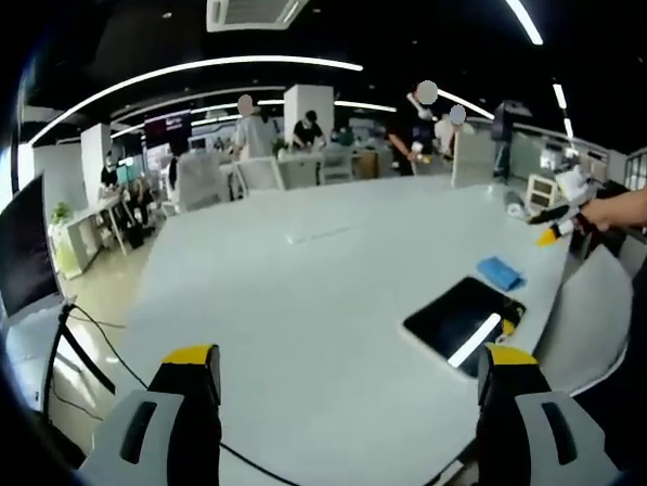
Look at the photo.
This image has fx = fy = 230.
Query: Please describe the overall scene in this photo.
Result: The photo shows a busy indoor workspace with a dark ceiling and long strip lights. A large pale table fills the foreground, with a few items towards its right side and two yellow-tipped gripper fingers at the bottom edge. Several people are standing around other desks and chairs in the background.
Query: Work out how far the surface at (184,202) is from the camera's viewpoint. (Unit: meters)
Result: Close to 1.76 m.
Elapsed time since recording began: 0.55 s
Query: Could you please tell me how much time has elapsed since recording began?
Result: The elapsed time since recording began is 0.55 s.
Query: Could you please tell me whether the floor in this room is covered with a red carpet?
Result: No, it isn't.
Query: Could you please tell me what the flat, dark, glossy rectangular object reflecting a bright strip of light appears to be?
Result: It appears to be a tablet or a similar flat device with a glossy black surface.
